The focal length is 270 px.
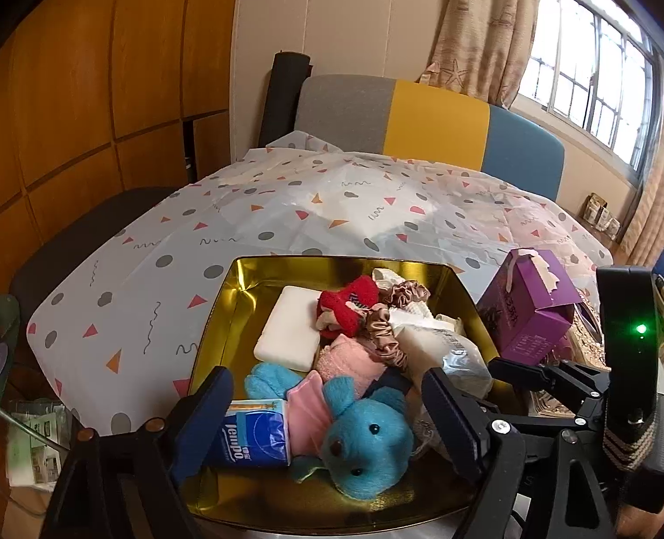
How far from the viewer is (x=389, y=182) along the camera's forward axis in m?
0.646

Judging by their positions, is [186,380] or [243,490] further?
[186,380]

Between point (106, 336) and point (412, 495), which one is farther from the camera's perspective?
point (106, 336)

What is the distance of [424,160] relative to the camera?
3.096 feet

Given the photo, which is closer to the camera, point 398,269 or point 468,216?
point 398,269

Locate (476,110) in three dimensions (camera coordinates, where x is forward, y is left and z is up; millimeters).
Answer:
(814, -562, 635)

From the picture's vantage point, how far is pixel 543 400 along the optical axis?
0.201 meters

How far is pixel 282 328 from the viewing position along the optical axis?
0.268 meters

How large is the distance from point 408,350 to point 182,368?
230 mm

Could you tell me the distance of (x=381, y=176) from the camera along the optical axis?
0.659m

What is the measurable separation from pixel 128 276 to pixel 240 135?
51.30 inches

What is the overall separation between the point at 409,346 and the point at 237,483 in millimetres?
191

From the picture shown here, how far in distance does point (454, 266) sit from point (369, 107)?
0.797 meters

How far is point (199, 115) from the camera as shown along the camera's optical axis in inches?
41.96

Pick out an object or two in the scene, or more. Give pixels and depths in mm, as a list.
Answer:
- blue plush (364,440): 149 mm

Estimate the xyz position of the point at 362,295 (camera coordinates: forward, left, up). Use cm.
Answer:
(29.8, -3.3, -2.8)

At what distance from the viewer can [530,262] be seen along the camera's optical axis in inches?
9.22

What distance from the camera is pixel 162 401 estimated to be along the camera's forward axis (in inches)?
8.16
